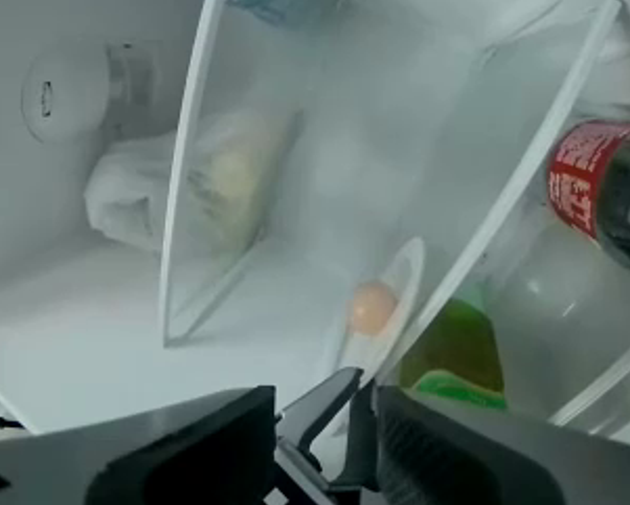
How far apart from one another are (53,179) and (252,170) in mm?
242

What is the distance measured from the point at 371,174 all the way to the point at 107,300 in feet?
1.278

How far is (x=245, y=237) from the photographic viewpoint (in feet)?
1.567

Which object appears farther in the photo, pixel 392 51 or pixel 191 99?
pixel 392 51

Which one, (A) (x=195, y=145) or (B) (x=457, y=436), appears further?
(A) (x=195, y=145)

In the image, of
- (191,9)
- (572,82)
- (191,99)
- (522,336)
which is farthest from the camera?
(522,336)

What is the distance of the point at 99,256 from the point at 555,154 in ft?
1.721

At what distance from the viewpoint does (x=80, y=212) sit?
1.184ft

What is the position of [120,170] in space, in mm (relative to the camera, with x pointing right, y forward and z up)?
(-225, 327, 93)

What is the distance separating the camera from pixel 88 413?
0.234 m

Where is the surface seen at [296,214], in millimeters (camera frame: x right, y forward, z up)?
(-31, 521, 63)

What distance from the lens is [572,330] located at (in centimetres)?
34.4

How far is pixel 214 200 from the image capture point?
0.409 m

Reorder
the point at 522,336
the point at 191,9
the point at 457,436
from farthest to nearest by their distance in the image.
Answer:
the point at 522,336 > the point at 191,9 > the point at 457,436

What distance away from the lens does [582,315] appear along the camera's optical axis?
1.081ft

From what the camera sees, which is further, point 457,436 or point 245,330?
point 245,330

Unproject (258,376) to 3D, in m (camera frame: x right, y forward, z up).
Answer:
(-0.063, 0.338, -0.138)

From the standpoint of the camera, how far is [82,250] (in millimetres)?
371

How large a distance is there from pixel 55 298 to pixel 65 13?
300 millimetres

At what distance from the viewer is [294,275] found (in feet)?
1.637

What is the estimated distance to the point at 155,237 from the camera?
38.5 centimetres

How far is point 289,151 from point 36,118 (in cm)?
32.8

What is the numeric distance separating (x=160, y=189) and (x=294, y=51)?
9.98 inches
